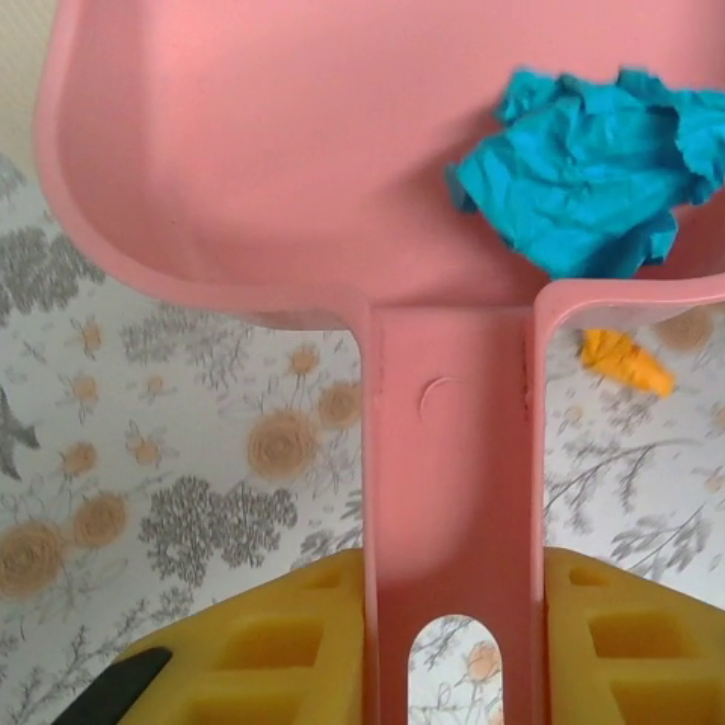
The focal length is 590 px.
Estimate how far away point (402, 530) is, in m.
0.079
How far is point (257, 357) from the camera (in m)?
0.365
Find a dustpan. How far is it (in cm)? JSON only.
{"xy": [257, 166], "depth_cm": 12.0}
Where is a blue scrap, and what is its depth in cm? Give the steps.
Position in the image: (604, 159)
Endpoints: (532, 262), (662, 84)
Apparent size = √((662 - 532)² + (262 - 84)²) = 220 px
Real size ≈ 3.9 cm
Distance from the camera = focal length × real size / apparent size = 590 × 3.9 / 220 = 10.5 cm
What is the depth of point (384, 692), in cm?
7.6
